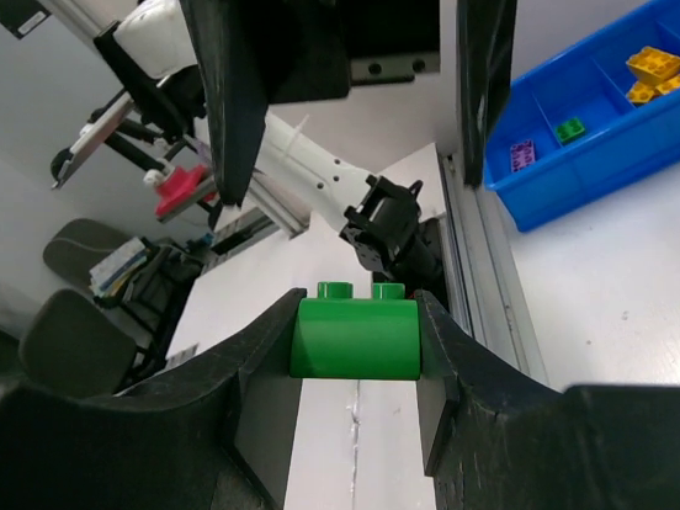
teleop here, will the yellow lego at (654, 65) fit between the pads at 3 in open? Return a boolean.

true

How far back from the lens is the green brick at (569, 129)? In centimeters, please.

61.0

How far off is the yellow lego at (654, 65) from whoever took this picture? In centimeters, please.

55.2

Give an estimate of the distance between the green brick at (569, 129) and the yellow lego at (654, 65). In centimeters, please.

11.4

